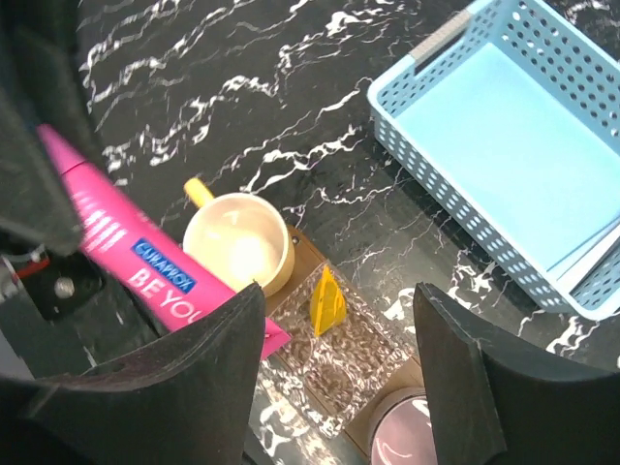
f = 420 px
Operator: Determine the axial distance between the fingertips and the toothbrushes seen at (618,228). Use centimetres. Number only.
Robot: 19.8
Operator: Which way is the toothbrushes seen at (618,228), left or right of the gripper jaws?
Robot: right
